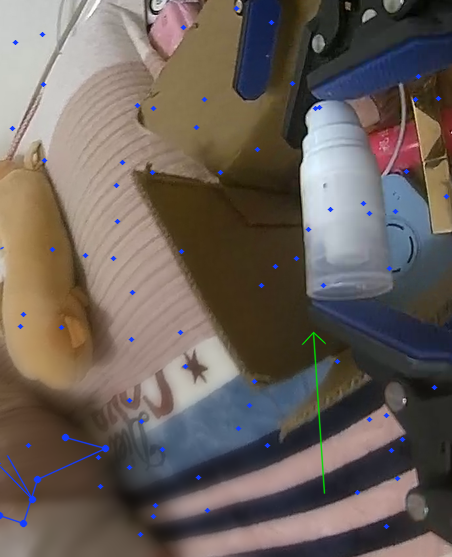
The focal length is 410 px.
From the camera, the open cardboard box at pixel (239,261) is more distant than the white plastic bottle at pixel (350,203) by 4 in.
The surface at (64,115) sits 16 in from the camera.
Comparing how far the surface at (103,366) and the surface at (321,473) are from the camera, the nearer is the surface at (321,473).
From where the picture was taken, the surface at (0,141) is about 23 in away.
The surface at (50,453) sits 19 in from the camera.
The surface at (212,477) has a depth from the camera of 17 in.
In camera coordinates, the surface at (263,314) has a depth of 8 in.
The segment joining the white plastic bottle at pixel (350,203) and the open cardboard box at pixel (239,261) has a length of 4 in.
